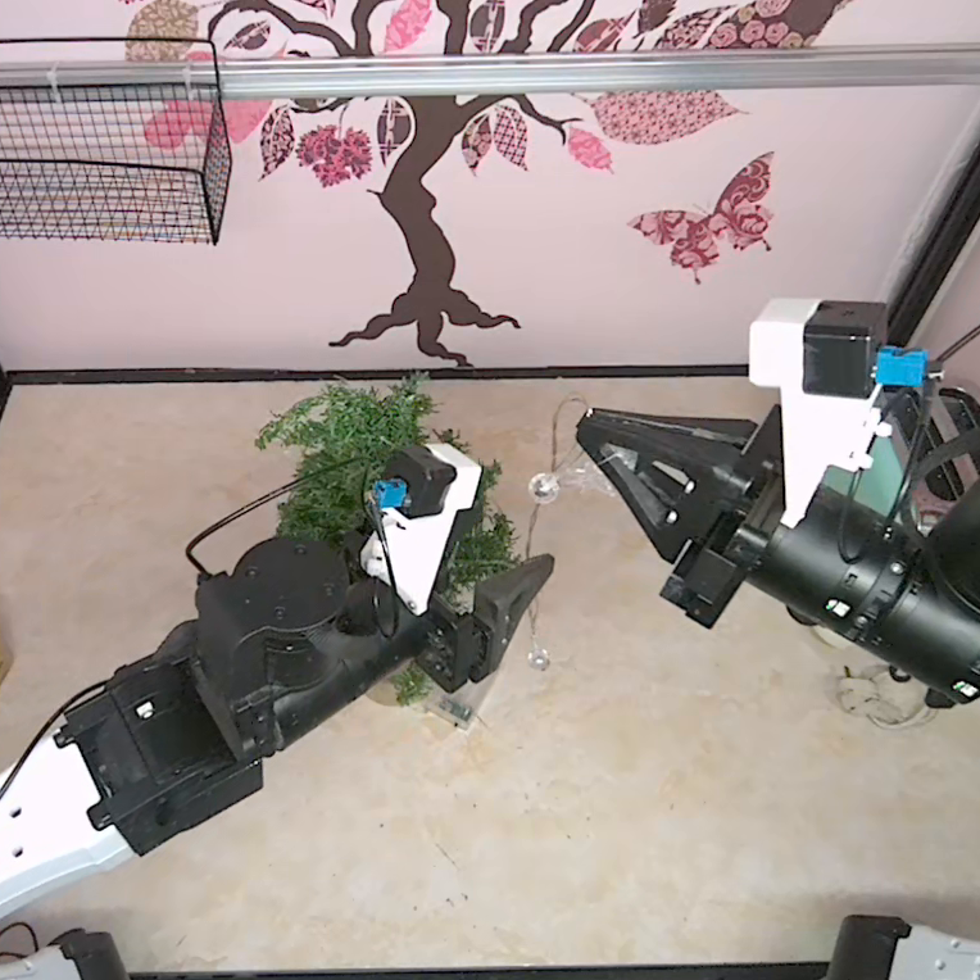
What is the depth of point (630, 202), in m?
1.101
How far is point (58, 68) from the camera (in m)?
0.932
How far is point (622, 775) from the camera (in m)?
0.892
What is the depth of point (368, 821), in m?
0.872
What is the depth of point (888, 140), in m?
1.056
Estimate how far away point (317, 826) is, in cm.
86.4
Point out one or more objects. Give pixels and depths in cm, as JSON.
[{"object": "black wire basket", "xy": [19, 143], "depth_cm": 97.1}]
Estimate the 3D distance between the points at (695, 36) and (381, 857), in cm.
86.7
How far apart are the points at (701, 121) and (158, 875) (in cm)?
94.9
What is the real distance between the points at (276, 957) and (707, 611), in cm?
57.3
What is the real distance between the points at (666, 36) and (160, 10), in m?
0.510
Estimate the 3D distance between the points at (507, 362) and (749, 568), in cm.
87.9
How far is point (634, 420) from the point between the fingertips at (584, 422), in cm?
2.6
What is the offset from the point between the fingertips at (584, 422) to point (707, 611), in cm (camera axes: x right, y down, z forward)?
4.5, 8.6, -4.8
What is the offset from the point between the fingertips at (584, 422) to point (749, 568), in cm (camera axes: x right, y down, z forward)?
5.5, 6.5, -7.2
